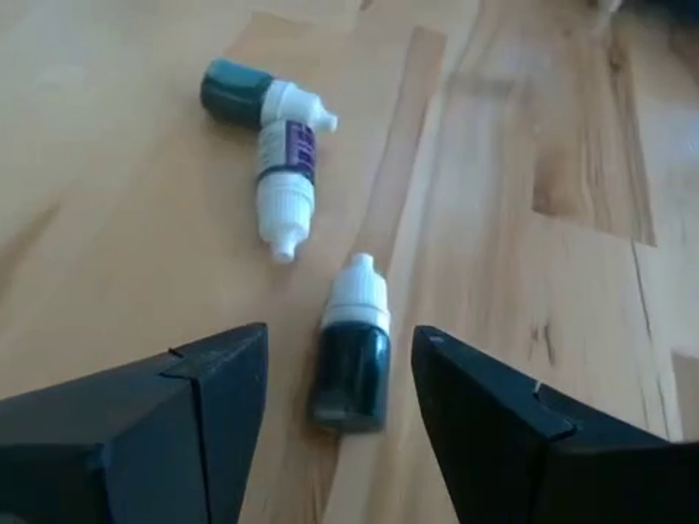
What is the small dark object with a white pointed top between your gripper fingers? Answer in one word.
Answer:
Bottle
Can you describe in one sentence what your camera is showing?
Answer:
Three small dropper-style bottles with white caps lie on a wooden surface, with one of them between two dark gripper fingers.
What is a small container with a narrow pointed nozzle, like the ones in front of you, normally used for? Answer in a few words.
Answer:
Dispensing liquid in drops
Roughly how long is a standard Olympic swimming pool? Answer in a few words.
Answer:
50 metres
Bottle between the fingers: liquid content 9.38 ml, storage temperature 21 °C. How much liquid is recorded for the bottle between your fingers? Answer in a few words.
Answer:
9.38 ml
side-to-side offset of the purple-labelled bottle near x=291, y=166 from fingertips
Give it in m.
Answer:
0.014 to the left
